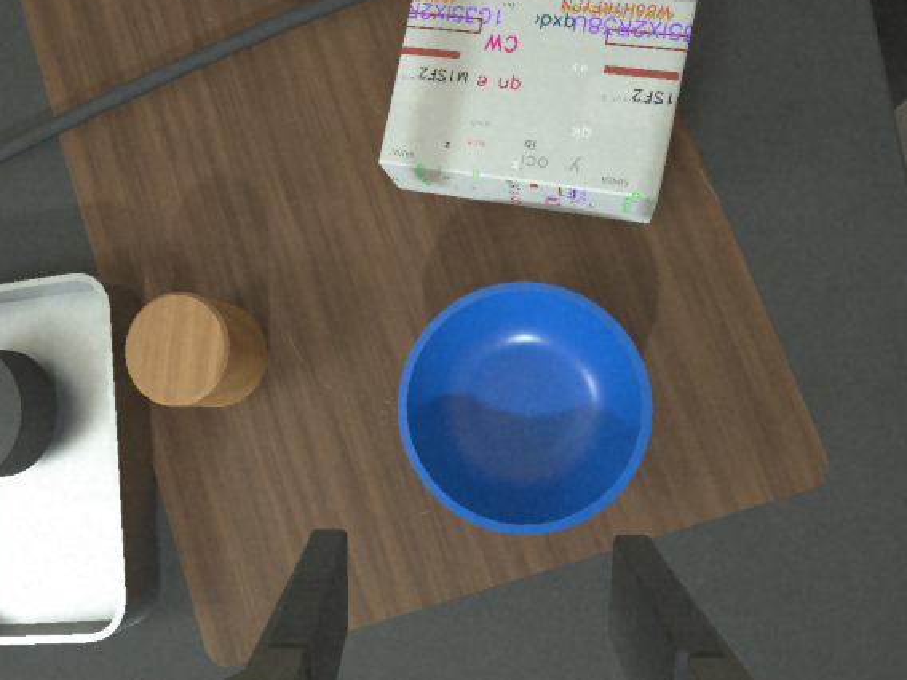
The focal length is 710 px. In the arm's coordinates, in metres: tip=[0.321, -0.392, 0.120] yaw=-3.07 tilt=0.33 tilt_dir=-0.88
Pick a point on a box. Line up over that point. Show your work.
Box: at (537, 98)
Spot straight below the gripper: (513, 521)
Gap right in the image ~ 0.010 m
Gap up in the image ~ 0.138 m
Image right, in the arm's axes = (cos(yaw), sin(yaw)) = (cos(-3.07), sin(-3.07)) = (-0.997, -0.072)
Image up, in the arm's axes = (-sin(yaw), cos(yaw)) = (0.072, -0.997)
Move = gap right * image right + gap up * image up = 0.010 * (-0.997, -0.072) + 0.138 * (0.072, -0.997) = (0.000, -0.138) m
Target = tip + move = (0.321, -0.392) + (0.000, -0.138) = (0.321, -0.530) m
Distance to move = sqrt(0.000**2 + (-0.138)**2) = 0.138 m
Lined up already (within 0.02 m)? 0.138 >= 0.02, so no
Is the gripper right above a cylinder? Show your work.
Cylinder: at (195, 351)
Spot straight below the gripper: (513, 521)
Gap right in the image ~ -0.104 m
Gap up in the image ~ 0.057 m
Image right, in the arm's axes = (cos(yaw), sin(yaw)) = (cos(-3.07), sin(-3.07)) = (-0.997, -0.072)
Image up, in the arm's axes = (-sin(yaw), cos(yaw)) = (0.072, -0.997)
Move = gap right * image right + gap up * image up = -0.104 * (-0.997, -0.072) + 0.057 * (0.072, -0.997) = (0.108, -0.049) m
Target = tip + move = (0.321, -0.392) + (0.108, -0.049) = (0.429, -0.441) m
Distance to move = sqrt(0.108**2 + (-0.049)**2) = 0.119 m
Lined up (within 0.02 m)? 0.119 >= 0.02, so no
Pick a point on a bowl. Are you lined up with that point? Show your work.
Bowl: at (524, 407)
Spot straight below the gripper: (513, 521)
Gap right in the image ~ 0.004 m
Gap up in the image ~ 0.040 m
Image right, in the arm's axes = (cos(yaw), sin(yaw)) = (cos(-3.07), sin(-3.07)) = (-0.997, -0.072)
Image up, in the arm's axes = (-sin(yaw), cos(yaw)) = (0.072, -0.997)
Move = gap right * image right + gap up * image up = 0.004 * (-0.997, -0.072) + 0.040 * (0.072, -0.997) = (-0.001, -0.040) m
Target = tip + move = (0.321, -0.392) + (-0.001, -0.040) = (0.320, -0.432) m
Distance to move = sqrt((-0.001)**2 + (-0.040)**2) = 0.040 m
Lined up (within 0.02 m)? 0.040 >= 0.02, so no
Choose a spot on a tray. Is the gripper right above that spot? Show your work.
Tray: at (56, 508)
Spot straight below the gripper: (513, 521)
Gap right in the image ~ -0.180 m
Gap up in the image ~ -0.002 m
Image right, in the arm's axes = (cos(yaw), sin(yaw)) = (cos(-3.07), sin(-3.07)) = (-0.997, -0.072)
Image up, in the arm's axes = (-sin(yaw), cos(yaw)) = (0.072, -0.997)
Move = gap right * image right + gap up * image up = -0.180 * (-0.997, -0.072) + (-0.002) * (0.072, -0.997) = (0.179, 0.015) m
Target = tip + move = (0.321, -0.392) + (0.179, 0.015) = (0.500, -0.377) m
Distance to move = sqrt(0.179**2 + 0.015**2) = 0.180 m
Lined up (within 0.02 m)? 0.180 >= 0.02, so no
